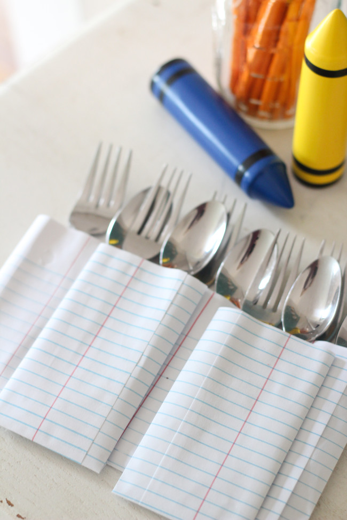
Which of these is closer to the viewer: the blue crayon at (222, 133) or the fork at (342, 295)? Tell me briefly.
Looks like the fork.
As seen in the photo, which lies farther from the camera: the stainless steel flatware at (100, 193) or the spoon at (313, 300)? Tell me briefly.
It would be the stainless steel flatware.
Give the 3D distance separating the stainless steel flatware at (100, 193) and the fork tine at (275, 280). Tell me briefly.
It comes to 138 millimetres.
